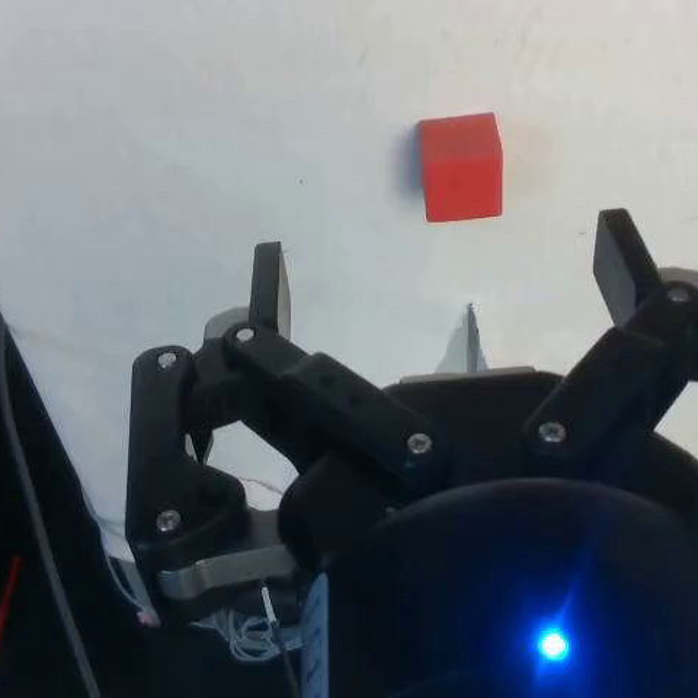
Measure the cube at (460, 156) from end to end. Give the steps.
Physical size ≈ 6.5 cm
Edges: (457, 117), (467, 218)
Apparent size = √((467 - 457)² + (218 - 117)²) = 101 px
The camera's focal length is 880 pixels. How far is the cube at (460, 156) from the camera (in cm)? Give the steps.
Depth = focal length × physical size / apparent size = 880 × 6.5 / 101 = 56.6 cm
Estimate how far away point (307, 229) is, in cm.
64.7
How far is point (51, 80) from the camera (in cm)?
56.9
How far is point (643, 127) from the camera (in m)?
0.58
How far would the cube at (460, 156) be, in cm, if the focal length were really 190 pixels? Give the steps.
Depth = focal length × physical size / apparent size = 190 × 6.5 / 101 = 12.2 cm
